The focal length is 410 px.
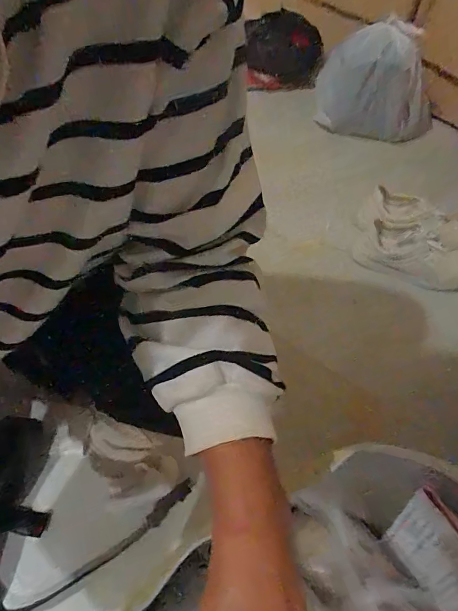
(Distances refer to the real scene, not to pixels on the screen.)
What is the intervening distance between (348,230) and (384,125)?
0.987 ft

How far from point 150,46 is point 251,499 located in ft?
0.87

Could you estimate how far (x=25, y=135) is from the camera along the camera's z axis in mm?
214

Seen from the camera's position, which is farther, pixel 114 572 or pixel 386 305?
pixel 386 305

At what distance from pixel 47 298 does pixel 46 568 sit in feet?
1.44

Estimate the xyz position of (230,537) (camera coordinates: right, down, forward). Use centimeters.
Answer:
(0.1, 14.0, 24.6)

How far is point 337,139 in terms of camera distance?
1.02m

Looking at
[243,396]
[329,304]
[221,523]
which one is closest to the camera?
[221,523]

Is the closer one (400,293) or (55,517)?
(55,517)

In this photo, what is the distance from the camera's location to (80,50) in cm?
20.6

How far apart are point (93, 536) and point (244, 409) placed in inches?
17.05

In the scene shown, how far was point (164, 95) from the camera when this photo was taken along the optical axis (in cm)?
23.9

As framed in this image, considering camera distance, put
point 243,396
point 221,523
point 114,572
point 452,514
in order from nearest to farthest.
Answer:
point 221,523
point 243,396
point 452,514
point 114,572

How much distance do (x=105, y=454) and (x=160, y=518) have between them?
12.5 centimetres

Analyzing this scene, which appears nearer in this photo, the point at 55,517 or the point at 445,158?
the point at 55,517

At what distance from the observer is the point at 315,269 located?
916 millimetres

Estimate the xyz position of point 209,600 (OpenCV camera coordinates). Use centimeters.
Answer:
(-1.1, 16.8, 23.1)

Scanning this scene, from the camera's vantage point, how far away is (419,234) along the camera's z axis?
2.702 ft

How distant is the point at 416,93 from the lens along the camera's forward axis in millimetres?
975

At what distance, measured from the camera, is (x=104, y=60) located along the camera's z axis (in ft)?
0.70

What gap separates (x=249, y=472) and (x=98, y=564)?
427 mm

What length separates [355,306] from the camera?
856 millimetres

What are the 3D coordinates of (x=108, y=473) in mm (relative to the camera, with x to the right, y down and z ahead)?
(-181, 253, 615)
